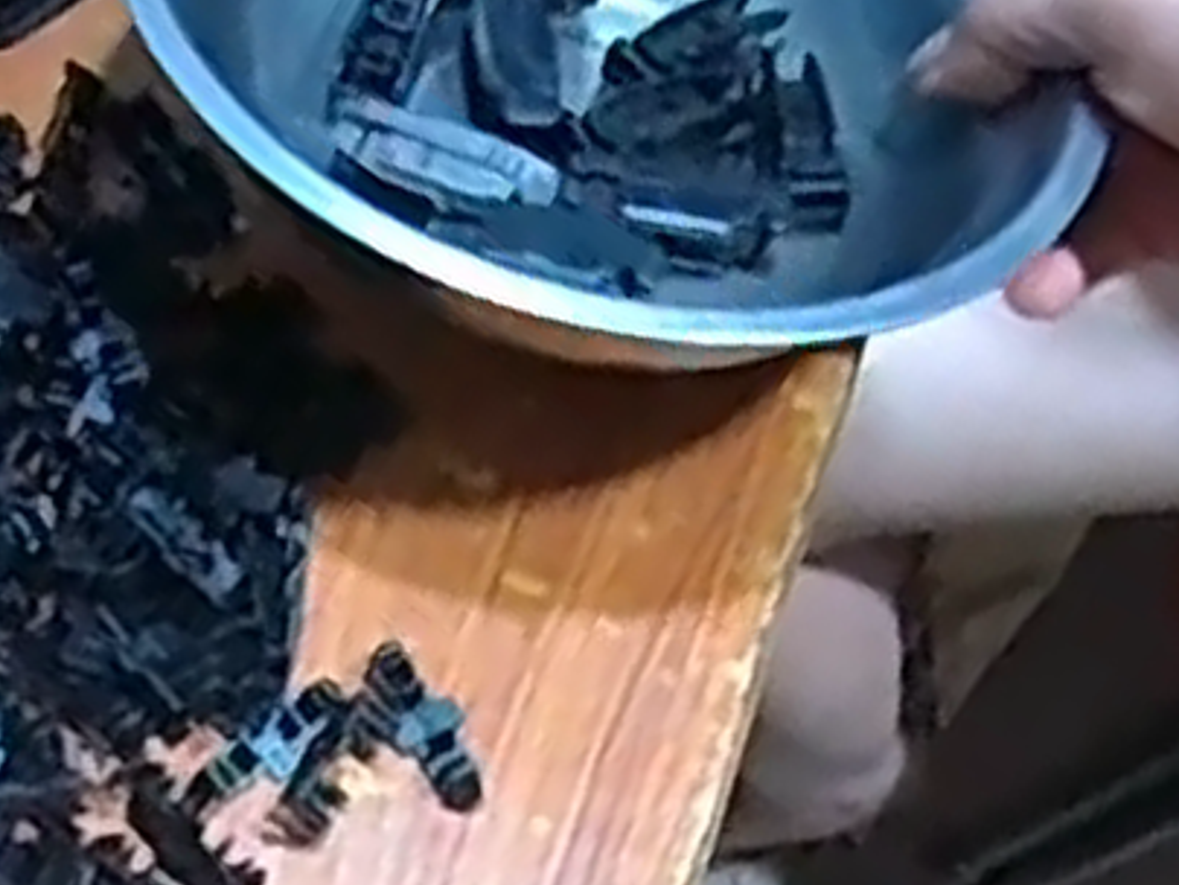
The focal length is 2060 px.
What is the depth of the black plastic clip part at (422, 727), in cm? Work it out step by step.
Edge pixels: (365, 666), (483, 796)
True size ~ 3.4 cm
Size in the image = sqrt((483 - 365)**2 + (796 - 666)**2) = 176 px
Distance from the camera = focal length * true size / size in the image = 2060 * 3.4 / 176 = 39.8 cm
